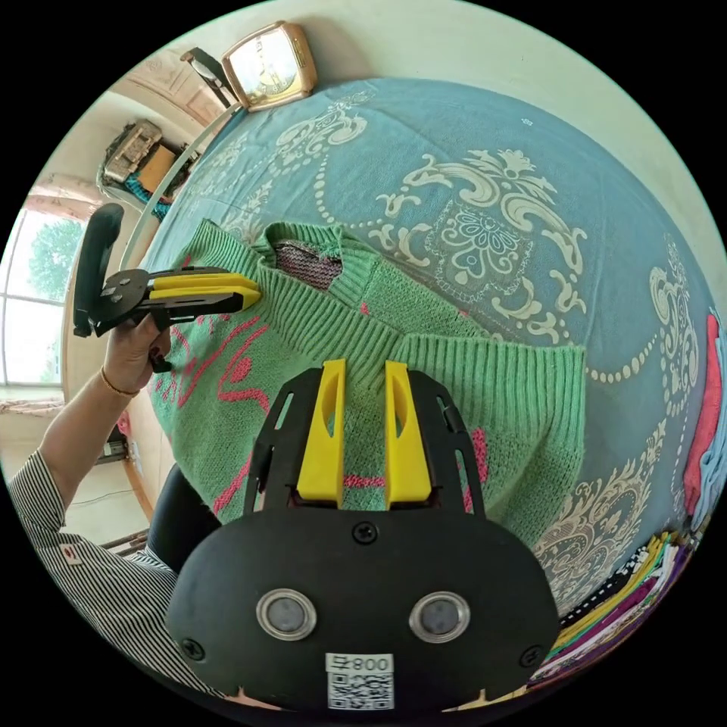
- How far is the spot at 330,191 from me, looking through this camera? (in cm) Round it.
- Close to 28 cm.
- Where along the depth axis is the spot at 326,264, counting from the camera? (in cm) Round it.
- Approximately 24 cm.
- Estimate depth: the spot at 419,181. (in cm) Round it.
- 23 cm.
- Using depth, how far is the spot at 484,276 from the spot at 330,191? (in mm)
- About 278 mm, straight-line.
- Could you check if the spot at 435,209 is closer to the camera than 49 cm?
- Yes
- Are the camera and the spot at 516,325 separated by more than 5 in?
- Yes
